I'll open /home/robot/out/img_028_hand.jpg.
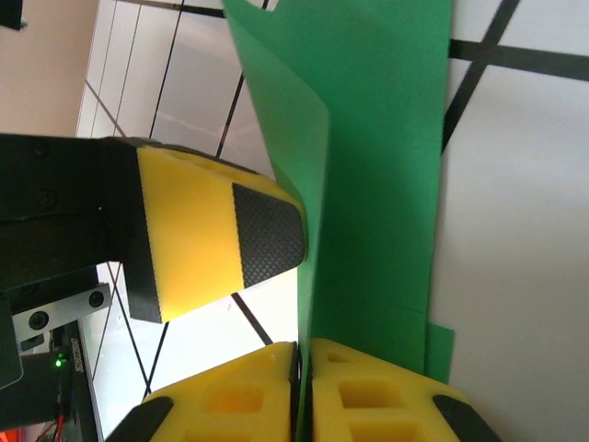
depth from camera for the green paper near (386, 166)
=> ~9.1cm
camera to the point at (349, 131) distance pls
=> ~10.1cm
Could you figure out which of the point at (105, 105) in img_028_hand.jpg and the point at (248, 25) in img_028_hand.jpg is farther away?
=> The point at (105, 105) in img_028_hand.jpg
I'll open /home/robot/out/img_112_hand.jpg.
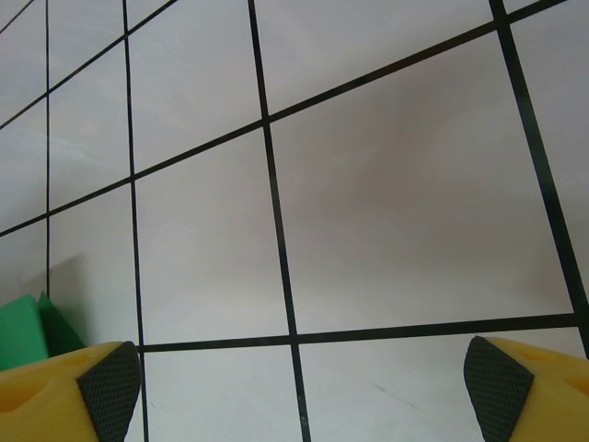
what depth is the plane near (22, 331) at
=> ~22.8cm
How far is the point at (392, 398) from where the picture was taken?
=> ~13.1cm
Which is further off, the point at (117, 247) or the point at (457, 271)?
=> The point at (117, 247)
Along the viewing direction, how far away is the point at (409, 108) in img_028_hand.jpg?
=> ~8.7cm
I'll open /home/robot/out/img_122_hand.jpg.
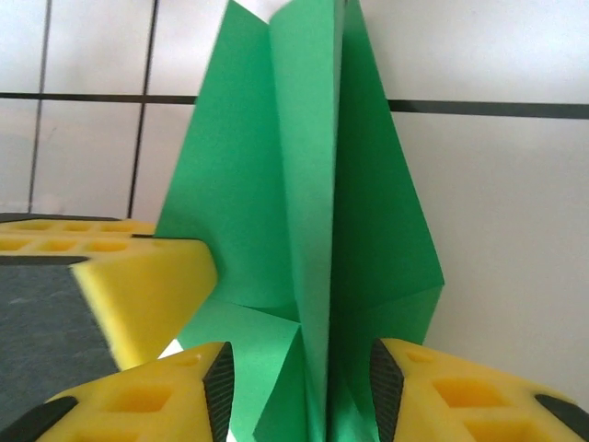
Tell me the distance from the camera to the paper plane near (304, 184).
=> ~9.9cm
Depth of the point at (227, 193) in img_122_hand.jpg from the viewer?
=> ~11.4cm
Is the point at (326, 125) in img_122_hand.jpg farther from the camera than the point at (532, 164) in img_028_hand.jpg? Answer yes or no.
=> Yes
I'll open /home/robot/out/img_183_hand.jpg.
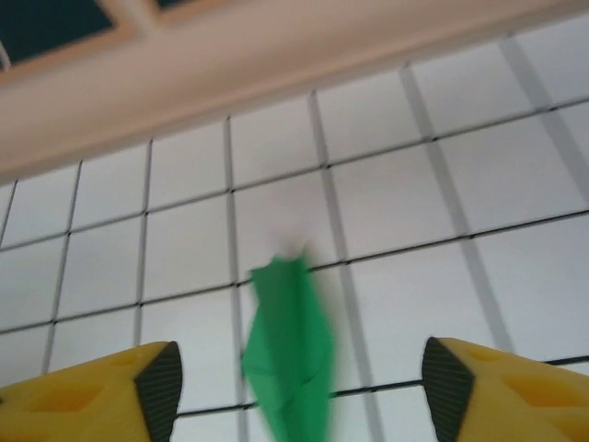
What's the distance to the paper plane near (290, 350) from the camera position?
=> ~27.9cm
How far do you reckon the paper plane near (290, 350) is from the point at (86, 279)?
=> ~23.8cm
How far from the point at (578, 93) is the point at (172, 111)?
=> ~41.4cm
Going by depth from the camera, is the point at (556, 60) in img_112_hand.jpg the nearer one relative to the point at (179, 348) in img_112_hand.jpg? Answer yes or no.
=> Yes
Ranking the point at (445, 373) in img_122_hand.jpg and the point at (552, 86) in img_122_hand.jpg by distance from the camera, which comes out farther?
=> The point at (552, 86) in img_122_hand.jpg
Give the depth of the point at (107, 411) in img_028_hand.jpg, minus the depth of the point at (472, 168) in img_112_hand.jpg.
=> 14.6cm
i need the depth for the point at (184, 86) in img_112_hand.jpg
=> ~20.4cm
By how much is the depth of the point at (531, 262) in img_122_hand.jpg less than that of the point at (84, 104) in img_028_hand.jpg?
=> 35.9cm
